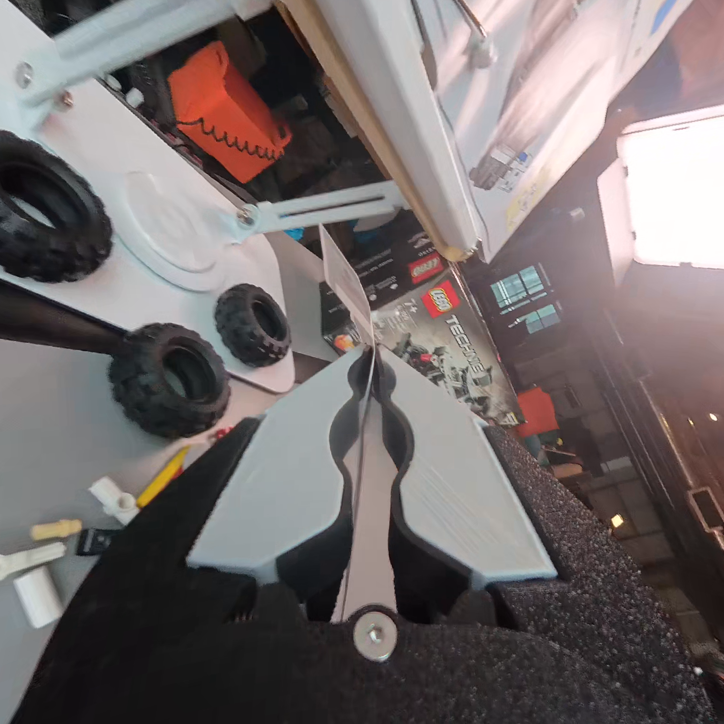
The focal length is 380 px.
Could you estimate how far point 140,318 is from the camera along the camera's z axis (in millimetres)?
199

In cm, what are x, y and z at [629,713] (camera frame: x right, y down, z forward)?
(3.1, 4.1, 4.1)

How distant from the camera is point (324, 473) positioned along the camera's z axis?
0.08 meters

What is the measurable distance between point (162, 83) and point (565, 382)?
16.016 feet

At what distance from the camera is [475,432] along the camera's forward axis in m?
0.09

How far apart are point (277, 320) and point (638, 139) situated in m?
0.52

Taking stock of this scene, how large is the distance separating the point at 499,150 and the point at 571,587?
230 millimetres

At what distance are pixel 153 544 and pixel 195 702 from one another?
0.097 feet

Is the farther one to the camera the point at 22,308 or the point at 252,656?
the point at 22,308

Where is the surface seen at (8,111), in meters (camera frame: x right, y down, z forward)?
(-0.156, -0.110, 0.184)

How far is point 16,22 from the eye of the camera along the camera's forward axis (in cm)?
21.2

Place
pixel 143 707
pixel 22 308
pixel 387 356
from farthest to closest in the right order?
pixel 22 308, pixel 387 356, pixel 143 707

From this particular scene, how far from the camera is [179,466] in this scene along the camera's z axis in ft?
0.59

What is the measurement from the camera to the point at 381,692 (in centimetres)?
4.3

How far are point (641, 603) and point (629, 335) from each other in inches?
211.89

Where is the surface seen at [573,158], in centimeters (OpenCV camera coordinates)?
(16.3, -15.3, 30.3)

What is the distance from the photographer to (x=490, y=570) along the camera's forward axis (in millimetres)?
61

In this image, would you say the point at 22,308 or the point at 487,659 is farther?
the point at 22,308

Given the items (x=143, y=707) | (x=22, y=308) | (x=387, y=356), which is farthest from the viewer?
(x=22, y=308)

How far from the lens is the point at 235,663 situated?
46mm

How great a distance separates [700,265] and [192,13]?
26.53 inches

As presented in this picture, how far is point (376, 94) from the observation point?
0.14m

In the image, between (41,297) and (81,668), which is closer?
(81,668)
